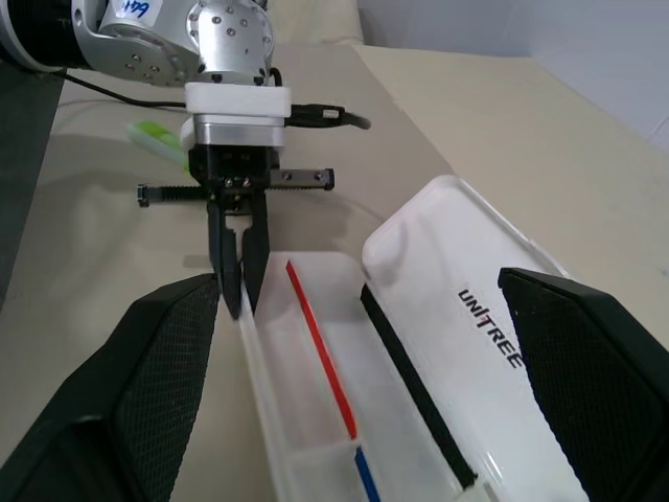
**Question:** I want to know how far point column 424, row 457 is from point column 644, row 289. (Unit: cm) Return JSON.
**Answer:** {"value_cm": 25.7}

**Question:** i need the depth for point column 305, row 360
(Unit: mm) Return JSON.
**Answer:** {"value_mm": 244}

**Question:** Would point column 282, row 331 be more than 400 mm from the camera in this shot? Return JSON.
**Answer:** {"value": false}

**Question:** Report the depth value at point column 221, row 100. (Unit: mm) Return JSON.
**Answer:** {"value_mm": 207}

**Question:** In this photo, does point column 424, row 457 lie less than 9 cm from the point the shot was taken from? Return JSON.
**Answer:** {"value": false}

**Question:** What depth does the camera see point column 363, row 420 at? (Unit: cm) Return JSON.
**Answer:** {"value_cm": 22.2}

